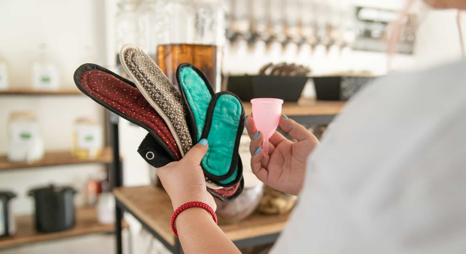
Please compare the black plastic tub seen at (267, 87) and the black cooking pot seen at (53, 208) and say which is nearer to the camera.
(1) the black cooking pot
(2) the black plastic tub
2
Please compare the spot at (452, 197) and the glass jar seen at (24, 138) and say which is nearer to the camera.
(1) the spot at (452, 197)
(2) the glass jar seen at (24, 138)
1
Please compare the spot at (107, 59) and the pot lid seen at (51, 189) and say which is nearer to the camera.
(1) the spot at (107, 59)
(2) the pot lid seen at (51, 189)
2
